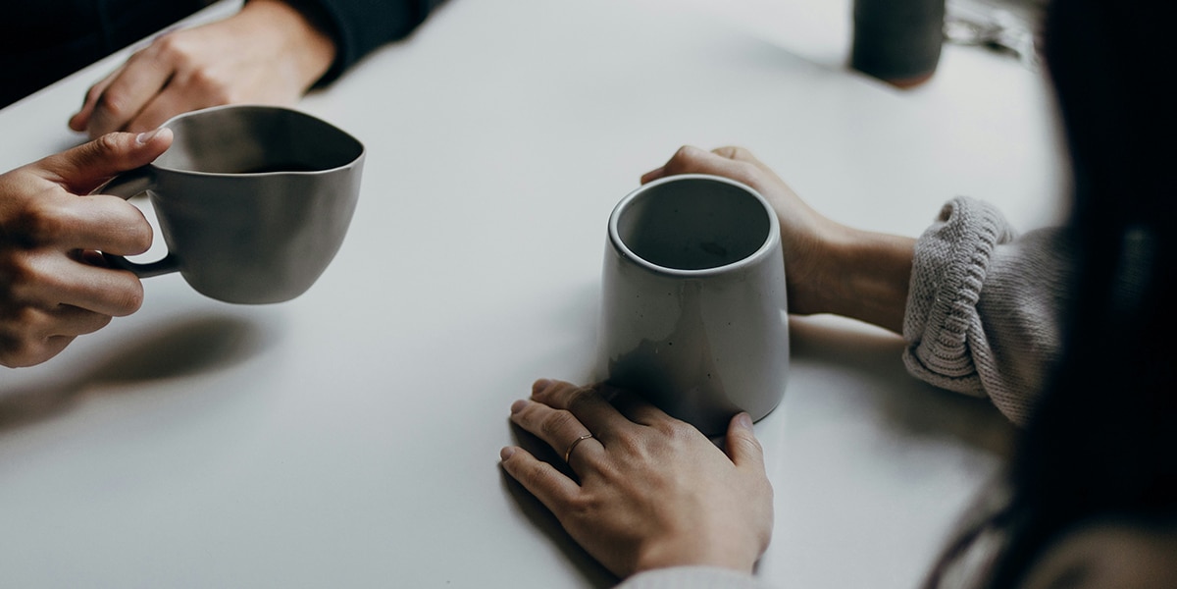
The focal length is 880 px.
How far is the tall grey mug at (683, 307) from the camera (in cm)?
46.2
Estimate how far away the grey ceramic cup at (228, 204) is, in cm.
50.3
